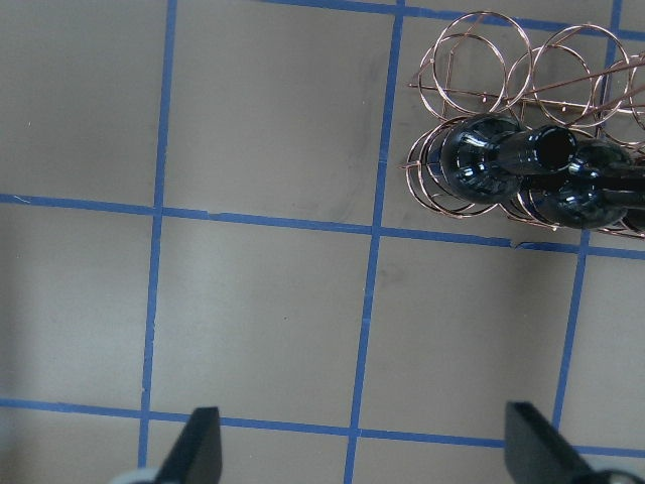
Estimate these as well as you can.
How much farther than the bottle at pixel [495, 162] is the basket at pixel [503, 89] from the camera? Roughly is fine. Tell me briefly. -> 0.14 m, approximately.
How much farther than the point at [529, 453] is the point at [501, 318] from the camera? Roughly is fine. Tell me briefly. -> 0.41 m, approximately.
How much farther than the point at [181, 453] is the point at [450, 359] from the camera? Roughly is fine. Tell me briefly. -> 0.43 m, approximately.
